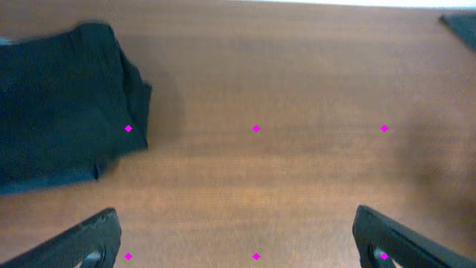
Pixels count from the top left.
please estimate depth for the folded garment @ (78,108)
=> About 0.30 m from the camera.
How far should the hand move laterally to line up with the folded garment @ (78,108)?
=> 0.20 m to the left, more or less.
